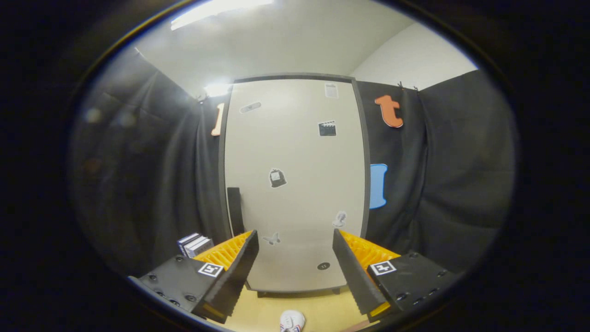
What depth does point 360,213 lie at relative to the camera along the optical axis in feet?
1.126

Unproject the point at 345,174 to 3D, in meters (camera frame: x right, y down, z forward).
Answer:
(0.108, 0.007, 0.341)

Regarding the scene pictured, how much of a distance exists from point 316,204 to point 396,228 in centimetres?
85.0

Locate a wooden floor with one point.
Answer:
(322, 314)

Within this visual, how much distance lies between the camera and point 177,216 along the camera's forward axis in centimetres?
67.1

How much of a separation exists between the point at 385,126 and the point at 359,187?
2.242 feet

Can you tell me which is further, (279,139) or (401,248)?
(401,248)

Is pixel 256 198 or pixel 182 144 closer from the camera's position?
pixel 256 198

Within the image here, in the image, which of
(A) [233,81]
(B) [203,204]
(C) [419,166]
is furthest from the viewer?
(B) [203,204]

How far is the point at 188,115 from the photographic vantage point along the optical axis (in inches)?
31.46

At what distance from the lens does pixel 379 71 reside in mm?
985

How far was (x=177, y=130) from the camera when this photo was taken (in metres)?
0.709

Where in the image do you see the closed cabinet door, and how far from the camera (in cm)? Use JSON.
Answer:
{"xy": [295, 184], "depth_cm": 34.0}

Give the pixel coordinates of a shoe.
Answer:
(292, 321)

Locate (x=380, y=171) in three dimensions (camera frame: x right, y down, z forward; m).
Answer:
(0.475, -0.002, 0.790)

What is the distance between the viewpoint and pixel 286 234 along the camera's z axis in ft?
1.115

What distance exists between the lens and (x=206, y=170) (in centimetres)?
89.4

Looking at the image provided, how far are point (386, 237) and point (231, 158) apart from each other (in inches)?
41.79

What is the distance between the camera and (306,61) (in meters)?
1.341

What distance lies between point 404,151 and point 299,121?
2.522ft
